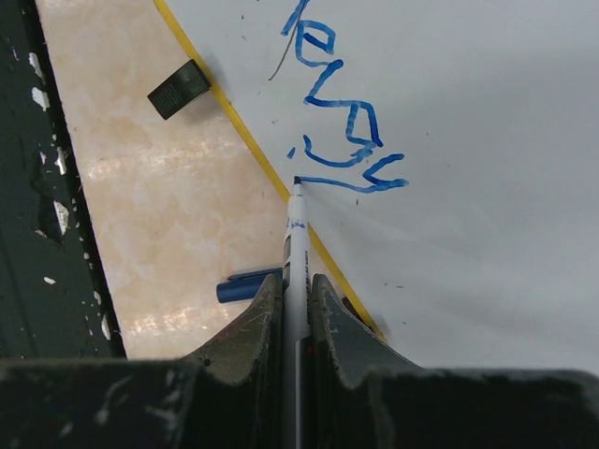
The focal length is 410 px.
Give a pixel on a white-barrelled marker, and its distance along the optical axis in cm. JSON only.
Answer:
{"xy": [295, 230], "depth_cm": 15.6}

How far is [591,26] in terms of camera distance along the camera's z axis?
99mm

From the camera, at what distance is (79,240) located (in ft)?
0.722

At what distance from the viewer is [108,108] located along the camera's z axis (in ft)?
0.695

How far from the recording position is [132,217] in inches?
8.69

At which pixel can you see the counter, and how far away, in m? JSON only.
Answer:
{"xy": [168, 215], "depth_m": 0.222}

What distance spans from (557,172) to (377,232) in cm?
7.3

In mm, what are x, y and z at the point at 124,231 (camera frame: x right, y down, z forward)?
(-94, 4, 222)

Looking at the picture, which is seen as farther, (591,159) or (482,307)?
(482,307)

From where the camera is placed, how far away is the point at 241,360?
0.071 m

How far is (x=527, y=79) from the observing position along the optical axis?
0.113 m

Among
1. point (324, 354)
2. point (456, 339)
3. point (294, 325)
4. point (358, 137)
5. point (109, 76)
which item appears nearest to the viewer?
point (324, 354)

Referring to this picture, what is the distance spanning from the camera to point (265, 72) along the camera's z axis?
0.164 meters

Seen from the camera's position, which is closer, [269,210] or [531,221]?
[531,221]

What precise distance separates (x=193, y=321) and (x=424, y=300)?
129 mm

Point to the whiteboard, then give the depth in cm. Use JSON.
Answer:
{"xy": [523, 235], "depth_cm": 13.8}

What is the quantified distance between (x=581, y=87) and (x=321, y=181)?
10.0 cm

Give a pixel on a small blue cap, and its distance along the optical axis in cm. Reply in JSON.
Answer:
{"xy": [246, 284], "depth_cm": 22.1}

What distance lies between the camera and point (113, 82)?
21.0 cm

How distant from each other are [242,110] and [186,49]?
0.120 ft

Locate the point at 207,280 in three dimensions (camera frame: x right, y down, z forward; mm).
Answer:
(-51, 31, 228)
